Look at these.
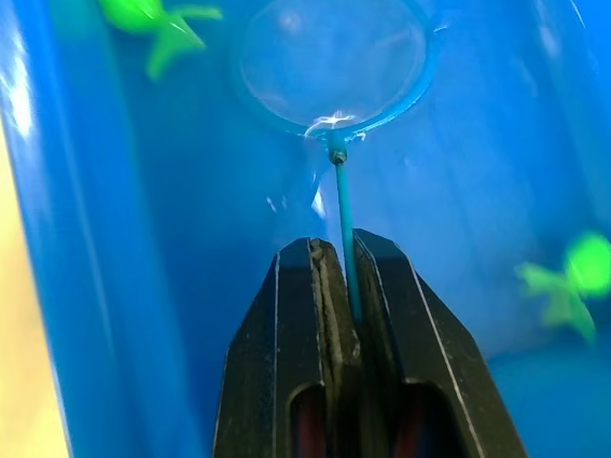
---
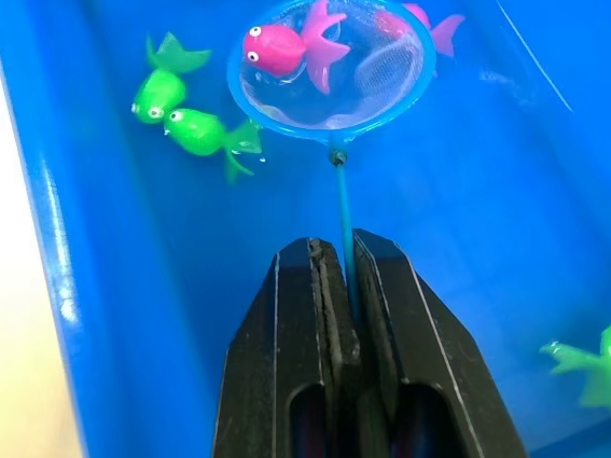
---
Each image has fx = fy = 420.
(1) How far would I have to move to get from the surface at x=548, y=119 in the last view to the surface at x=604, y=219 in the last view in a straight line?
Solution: 0.045 m
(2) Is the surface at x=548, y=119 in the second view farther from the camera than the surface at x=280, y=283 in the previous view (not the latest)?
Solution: Yep
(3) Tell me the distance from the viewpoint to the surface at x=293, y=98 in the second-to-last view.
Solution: 0.139 m
